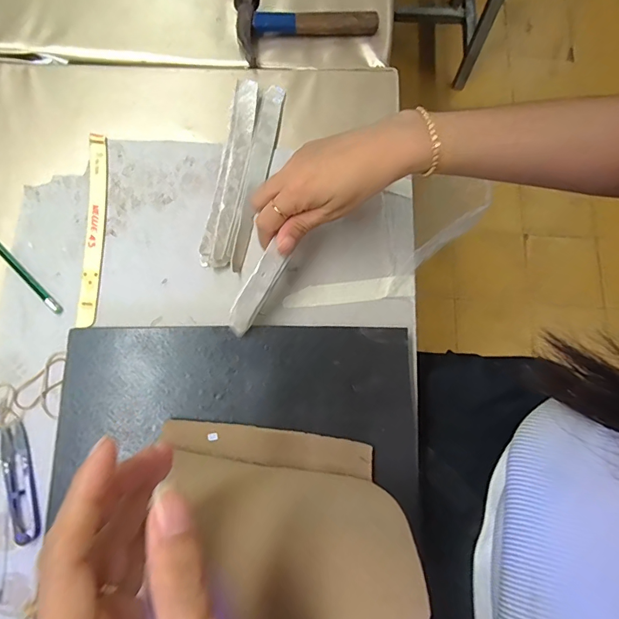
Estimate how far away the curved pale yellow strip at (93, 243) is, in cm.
42.4
